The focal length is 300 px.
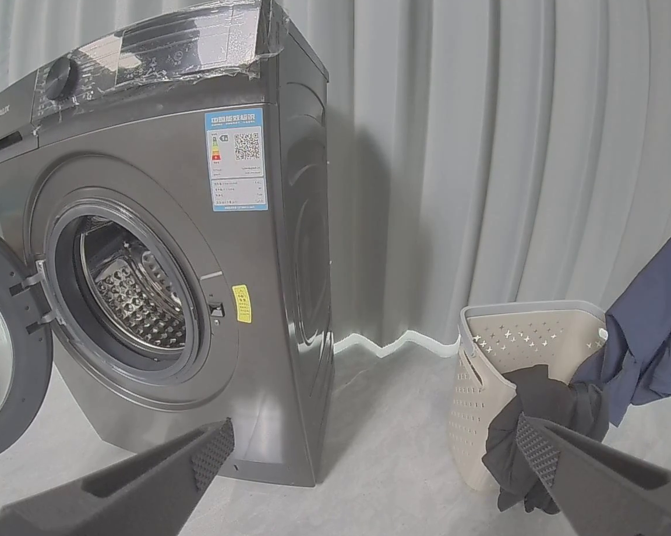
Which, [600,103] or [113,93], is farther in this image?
[600,103]

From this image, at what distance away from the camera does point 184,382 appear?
1.569 ft

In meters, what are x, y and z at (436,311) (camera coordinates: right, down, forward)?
(0.350, 0.151, 1.003)

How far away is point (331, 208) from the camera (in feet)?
2.839

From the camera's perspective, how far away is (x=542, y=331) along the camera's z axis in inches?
24.54

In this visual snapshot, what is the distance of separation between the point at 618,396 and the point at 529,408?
0.223 metres

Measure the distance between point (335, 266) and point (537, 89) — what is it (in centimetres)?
80.2

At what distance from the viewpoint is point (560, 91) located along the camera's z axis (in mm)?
699

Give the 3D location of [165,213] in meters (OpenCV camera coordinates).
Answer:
(-0.218, -0.070, 0.360)

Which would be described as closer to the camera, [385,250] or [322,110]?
[322,110]

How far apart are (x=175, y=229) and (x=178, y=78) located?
0.182 metres

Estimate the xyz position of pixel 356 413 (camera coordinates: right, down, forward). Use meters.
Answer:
(0.052, 0.407, 0.789)

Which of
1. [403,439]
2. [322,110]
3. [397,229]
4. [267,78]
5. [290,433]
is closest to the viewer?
[267,78]

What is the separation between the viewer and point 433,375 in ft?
2.980

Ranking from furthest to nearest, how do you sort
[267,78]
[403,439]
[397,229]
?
[397,229] > [403,439] > [267,78]

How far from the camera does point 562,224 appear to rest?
0.821 metres

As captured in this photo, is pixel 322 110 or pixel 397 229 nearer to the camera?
pixel 322 110

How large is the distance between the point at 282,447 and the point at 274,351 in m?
0.239

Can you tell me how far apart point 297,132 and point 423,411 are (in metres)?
0.764

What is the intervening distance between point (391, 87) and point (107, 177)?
2.242ft

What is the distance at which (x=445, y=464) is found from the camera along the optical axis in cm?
61.1

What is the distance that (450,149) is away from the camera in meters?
0.801

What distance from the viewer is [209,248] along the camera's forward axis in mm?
367
